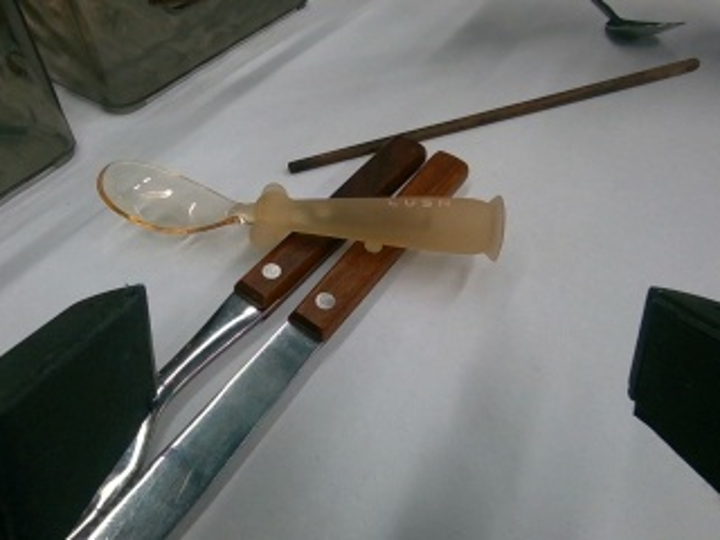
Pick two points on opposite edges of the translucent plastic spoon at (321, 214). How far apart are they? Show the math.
Physical span ≈ 12.7 cm
Edge pixels: (101, 194), (502, 232)
Apparent span = √((502 - 101)² + (232 - 194)²) = 403 px
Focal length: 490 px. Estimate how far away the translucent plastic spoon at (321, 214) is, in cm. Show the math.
Distance from the camera = focal length × physical span / apparent span = 490 × 12.7 / 403 = 15.4 cm
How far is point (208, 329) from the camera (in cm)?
14.4
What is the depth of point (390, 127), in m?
0.220
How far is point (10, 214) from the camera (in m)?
0.171
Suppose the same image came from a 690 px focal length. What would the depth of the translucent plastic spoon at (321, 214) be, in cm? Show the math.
Distance from the camera = focal length × physical span / apparent span = 690 × 12.7 / 403 = 21.7 cm
